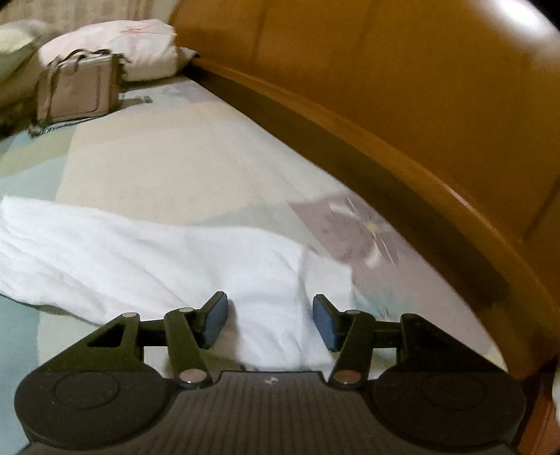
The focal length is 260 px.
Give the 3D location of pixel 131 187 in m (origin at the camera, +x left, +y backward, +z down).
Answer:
(0.142, -0.235, -0.053)

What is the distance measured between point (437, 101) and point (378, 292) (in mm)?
178

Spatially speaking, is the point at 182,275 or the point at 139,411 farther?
the point at 182,275

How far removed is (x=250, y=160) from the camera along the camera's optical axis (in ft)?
0.981

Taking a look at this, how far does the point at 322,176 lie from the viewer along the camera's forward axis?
29.0 cm

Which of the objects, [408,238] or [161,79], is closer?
[408,238]

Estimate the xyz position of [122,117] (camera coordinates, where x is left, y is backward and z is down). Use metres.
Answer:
(0.270, -0.380, -0.221)

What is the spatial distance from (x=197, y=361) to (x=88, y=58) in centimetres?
58.0

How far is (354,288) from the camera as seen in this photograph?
0.176m

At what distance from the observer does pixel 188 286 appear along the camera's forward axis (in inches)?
5.66

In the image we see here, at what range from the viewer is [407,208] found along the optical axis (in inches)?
8.82

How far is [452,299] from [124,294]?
0.809 feet

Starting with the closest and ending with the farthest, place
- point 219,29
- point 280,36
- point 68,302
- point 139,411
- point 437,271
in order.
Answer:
point 139,411 → point 68,302 → point 437,271 → point 280,36 → point 219,29

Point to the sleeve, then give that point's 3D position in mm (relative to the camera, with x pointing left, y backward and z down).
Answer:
[147,259], at (77, -150, 12)

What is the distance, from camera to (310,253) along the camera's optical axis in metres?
0.174

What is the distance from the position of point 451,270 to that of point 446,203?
6.3cm

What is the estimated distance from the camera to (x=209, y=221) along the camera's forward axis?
211 millimetres

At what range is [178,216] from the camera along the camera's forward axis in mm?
211
